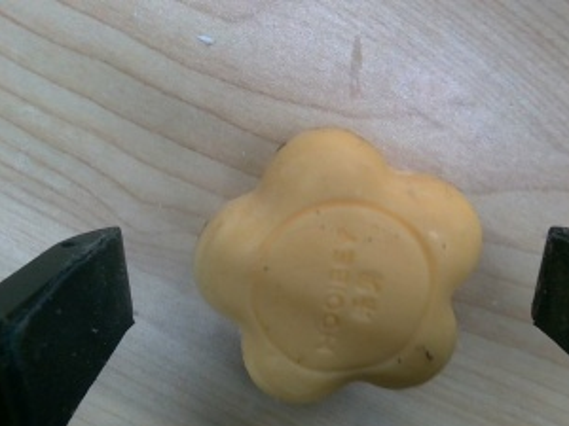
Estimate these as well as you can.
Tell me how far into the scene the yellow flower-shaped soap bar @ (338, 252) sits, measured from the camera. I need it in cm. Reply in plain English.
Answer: The yellow flower-shaped soap bar @ (338, 252) appears at a camera distance of 8.5 cm.
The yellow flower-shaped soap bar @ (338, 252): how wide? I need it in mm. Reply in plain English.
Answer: The estimated width of the yellow flower-shaped soap bar @ (338, 252) is 59 mm.
